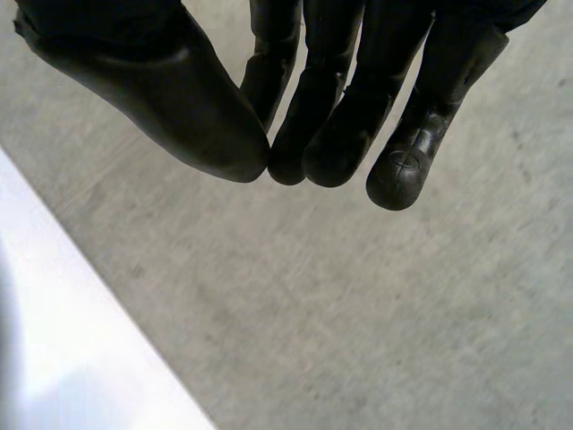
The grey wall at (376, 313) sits 70.3 cm from the camera.
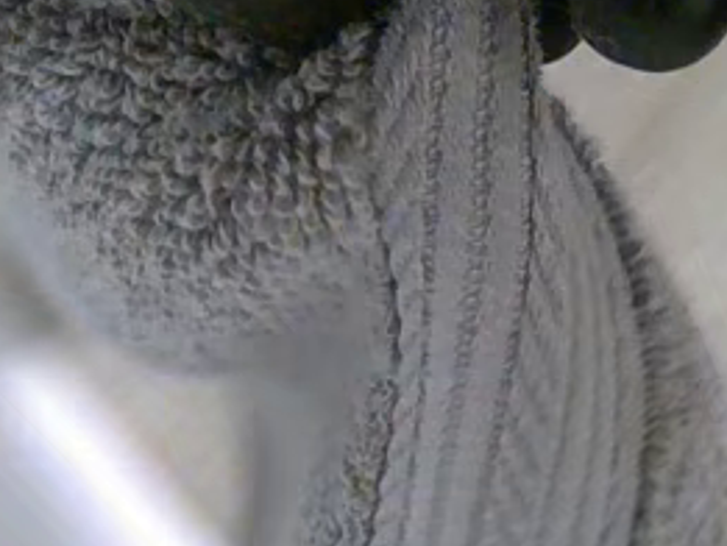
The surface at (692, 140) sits 57.2 cm from the camera.
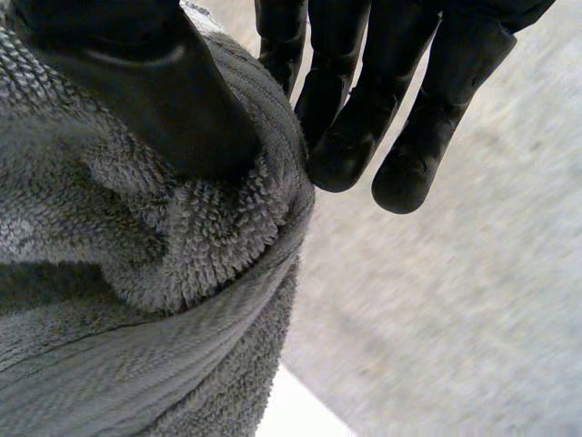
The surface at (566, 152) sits 57.0 cm from the camera.
